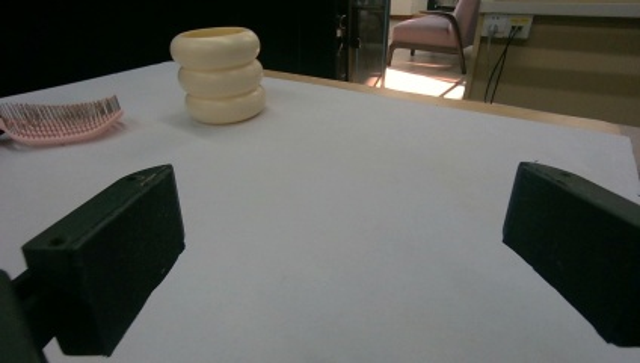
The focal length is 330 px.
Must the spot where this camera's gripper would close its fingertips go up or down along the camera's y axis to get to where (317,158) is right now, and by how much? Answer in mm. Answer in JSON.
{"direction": "up", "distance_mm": 32}

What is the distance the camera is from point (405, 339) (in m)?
0.159

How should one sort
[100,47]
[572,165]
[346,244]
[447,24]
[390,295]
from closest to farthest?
[390,295] → [346,244] → [572,165] → [100,47] → [447,24]

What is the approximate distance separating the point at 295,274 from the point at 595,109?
146.9 centimetres

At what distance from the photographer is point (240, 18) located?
4.356ft

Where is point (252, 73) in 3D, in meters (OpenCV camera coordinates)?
(-0.079, -0.131, 0.393)

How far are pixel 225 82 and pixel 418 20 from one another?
11.106 feet

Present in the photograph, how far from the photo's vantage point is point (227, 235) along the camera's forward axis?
0.231 metres

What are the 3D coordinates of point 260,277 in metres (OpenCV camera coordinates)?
(-0.035, 0.057, 0.196)

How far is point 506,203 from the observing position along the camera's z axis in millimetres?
244

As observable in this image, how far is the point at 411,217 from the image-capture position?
23.7 cm

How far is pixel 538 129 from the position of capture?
0.357 m

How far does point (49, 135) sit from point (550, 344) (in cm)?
49.1

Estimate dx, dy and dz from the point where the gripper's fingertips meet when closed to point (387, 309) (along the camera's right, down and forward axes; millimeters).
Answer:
(27, 59, 61)

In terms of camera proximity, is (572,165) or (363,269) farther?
(572,165)

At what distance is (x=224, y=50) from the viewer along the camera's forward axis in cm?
35.9

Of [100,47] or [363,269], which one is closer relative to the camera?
[363,269]

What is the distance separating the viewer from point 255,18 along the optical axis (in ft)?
4.462

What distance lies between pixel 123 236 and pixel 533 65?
61.80 inches

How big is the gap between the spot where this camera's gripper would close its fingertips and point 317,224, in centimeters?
12.5

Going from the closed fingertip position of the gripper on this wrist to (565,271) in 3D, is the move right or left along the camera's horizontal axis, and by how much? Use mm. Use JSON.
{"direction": "right", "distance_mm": 48}

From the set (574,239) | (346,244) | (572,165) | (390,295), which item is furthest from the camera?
(572,165)

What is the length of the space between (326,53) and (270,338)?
5.424 feet

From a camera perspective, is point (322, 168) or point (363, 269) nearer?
point (363, 269)

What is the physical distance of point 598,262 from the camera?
0.068 m

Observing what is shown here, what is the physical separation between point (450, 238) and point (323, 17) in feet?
5.187

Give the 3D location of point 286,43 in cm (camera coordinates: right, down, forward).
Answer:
(-14.9, -63.1, 148.3)
